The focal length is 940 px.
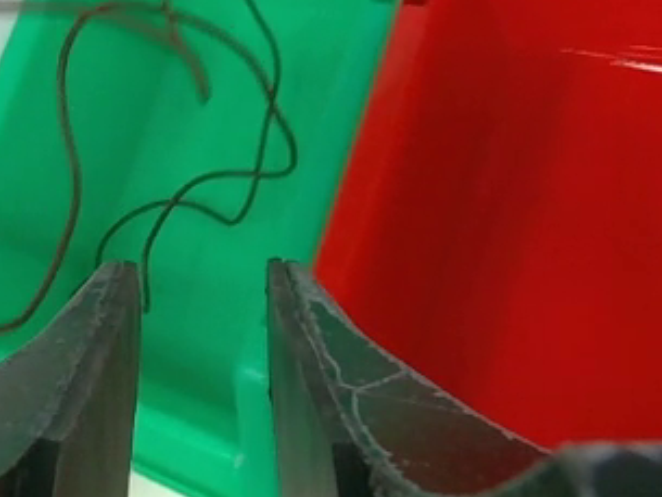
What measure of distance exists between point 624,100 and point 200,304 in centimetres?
15.0

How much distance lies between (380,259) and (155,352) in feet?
0.36

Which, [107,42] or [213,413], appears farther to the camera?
[107,42]

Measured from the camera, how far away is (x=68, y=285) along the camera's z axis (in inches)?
13.00

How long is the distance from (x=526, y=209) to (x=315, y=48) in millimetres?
94

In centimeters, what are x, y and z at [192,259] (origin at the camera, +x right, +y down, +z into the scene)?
(-4.9, 0.4, 32.6)

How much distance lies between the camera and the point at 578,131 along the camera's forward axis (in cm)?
29.8

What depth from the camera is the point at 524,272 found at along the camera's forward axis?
0.29 meters

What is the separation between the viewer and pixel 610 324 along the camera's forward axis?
11.13 inches

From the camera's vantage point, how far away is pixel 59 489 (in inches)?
2.81

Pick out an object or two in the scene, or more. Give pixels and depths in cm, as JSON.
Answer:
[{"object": "red bin", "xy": [639, 192], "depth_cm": 28.9}]

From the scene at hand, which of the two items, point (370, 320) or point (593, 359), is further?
point (593, 359)

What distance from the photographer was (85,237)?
0.33m

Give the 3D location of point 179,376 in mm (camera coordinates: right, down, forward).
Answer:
(-52, 43, 315)

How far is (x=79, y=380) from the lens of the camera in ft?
0.30

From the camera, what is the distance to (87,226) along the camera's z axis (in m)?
0.33

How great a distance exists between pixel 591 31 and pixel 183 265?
6.00 inches

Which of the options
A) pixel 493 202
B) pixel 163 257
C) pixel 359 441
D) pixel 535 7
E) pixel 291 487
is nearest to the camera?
pixel 359 441
